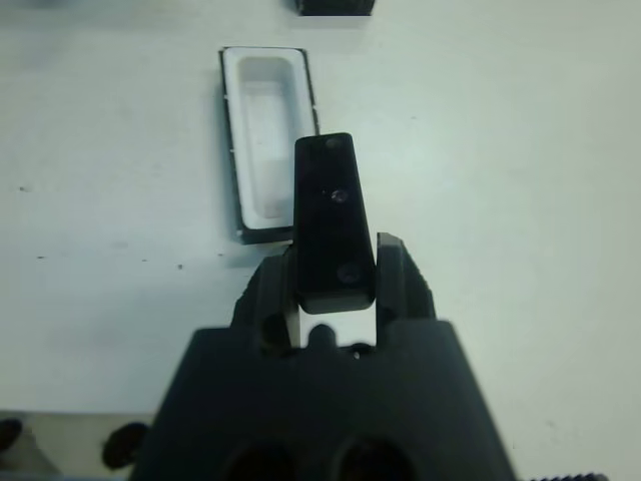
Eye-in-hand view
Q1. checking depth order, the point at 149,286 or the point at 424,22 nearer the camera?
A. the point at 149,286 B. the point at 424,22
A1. A.

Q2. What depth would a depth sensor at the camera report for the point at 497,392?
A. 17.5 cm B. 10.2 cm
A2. A.

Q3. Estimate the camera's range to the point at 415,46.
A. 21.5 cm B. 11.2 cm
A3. A.

